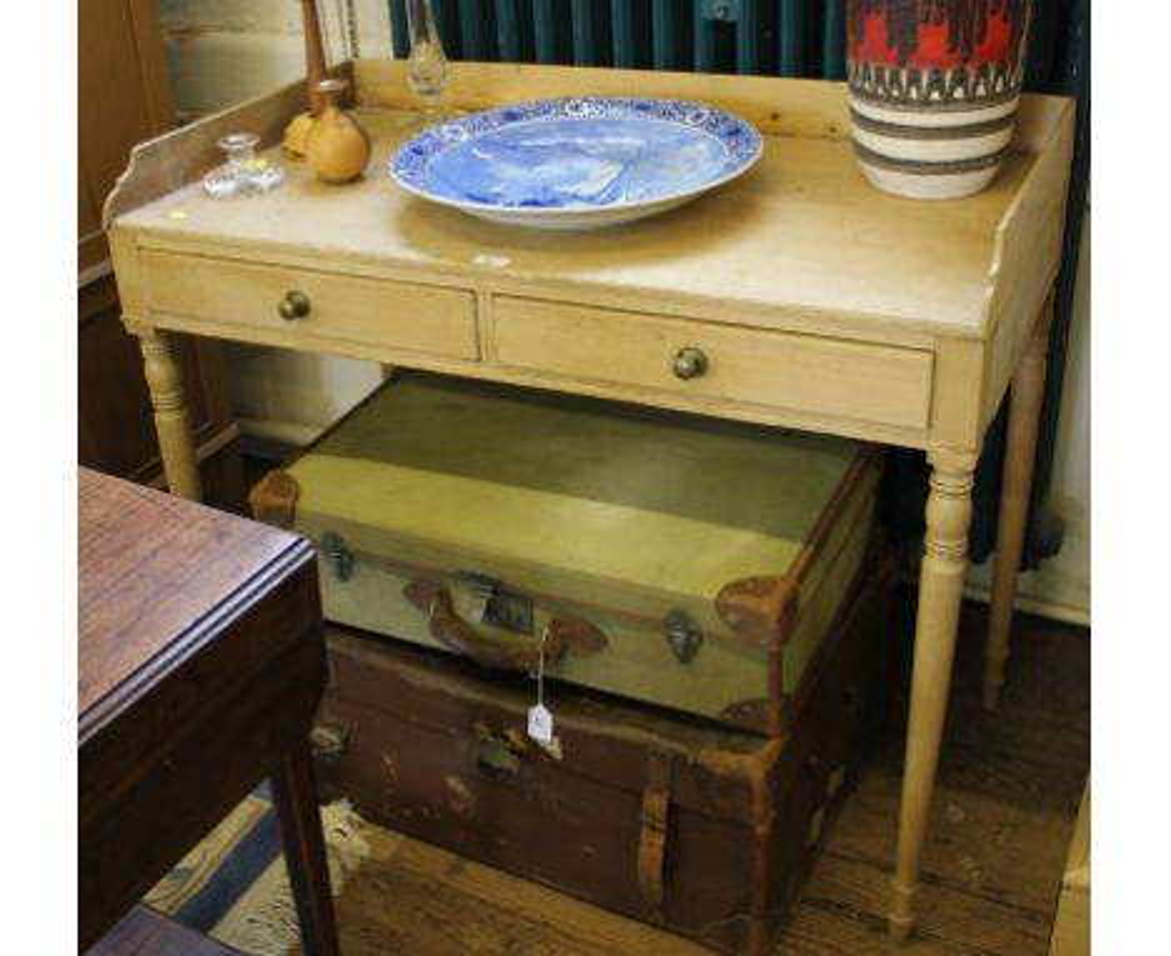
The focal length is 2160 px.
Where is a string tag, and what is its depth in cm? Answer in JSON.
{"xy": [544, 711], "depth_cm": 232.7}
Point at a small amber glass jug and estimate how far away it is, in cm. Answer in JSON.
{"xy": [336, 138], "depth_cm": 240.4}
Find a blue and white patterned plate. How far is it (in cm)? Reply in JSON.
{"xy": [576, 158], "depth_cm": 238.2}
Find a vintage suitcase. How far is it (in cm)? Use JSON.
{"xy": [584, 539], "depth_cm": 229.8}
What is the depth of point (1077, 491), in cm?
273.5
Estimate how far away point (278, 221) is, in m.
2.341
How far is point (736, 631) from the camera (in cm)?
220.4
